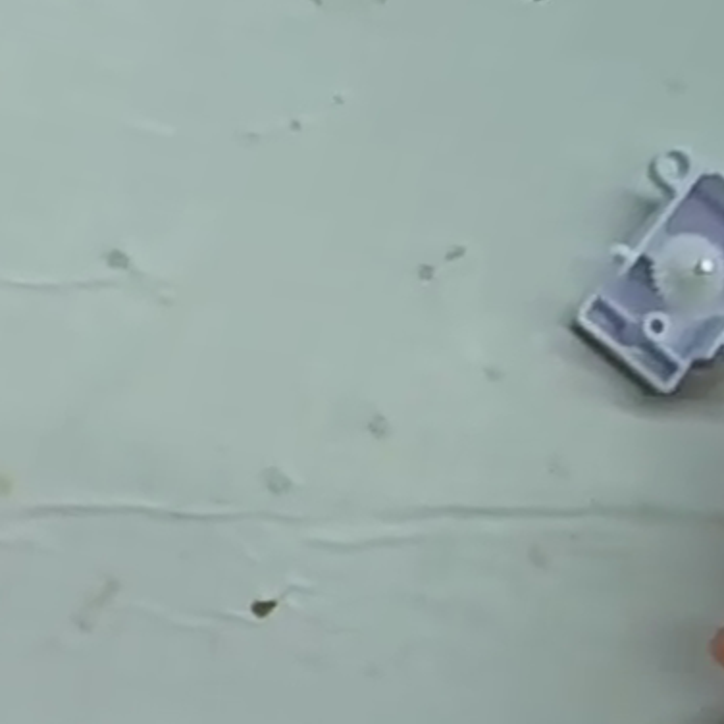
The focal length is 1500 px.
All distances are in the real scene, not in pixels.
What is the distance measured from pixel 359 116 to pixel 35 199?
59 mm

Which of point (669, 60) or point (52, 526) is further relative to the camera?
point (669, 60)

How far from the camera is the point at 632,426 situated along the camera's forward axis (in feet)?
0.905

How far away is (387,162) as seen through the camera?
0.269 metres

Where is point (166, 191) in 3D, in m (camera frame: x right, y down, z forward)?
(-0.034, -0.030, 0.261)

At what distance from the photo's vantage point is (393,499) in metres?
0.265

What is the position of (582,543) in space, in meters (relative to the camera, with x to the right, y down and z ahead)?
(0.039, 0.033, 0.272)

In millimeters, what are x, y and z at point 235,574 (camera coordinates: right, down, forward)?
(-22, 37, 259)

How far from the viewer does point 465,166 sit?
271 mm

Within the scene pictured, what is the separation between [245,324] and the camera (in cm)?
26.2

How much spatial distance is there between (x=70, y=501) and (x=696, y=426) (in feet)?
0.371

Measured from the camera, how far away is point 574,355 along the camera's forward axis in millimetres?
274

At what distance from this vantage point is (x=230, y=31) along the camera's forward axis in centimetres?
26.5

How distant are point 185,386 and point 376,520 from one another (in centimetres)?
4.1

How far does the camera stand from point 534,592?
0.267 metres

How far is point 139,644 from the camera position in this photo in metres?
0.254

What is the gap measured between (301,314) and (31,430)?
0.168 ft

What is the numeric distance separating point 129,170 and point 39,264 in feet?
0.075

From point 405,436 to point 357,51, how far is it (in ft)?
0.226
